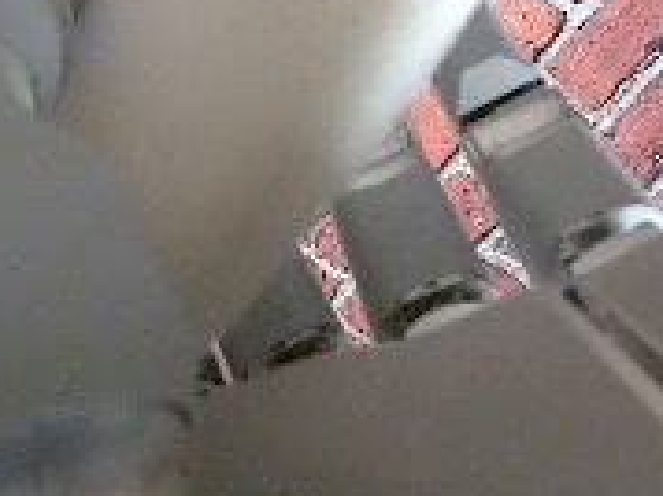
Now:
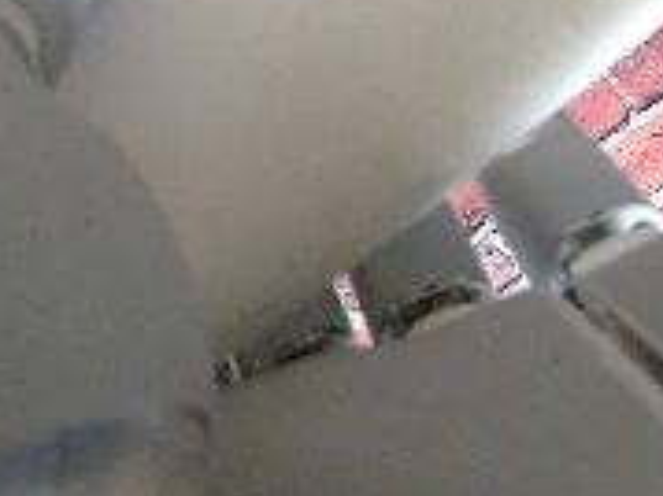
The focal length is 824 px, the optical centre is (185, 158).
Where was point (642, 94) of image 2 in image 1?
out of view
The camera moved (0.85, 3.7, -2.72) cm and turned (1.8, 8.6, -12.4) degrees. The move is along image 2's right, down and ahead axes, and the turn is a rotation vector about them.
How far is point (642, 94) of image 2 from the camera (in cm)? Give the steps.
Match in image 1: out of view, so can't triangulate
Depth ≈ 66.6 cm
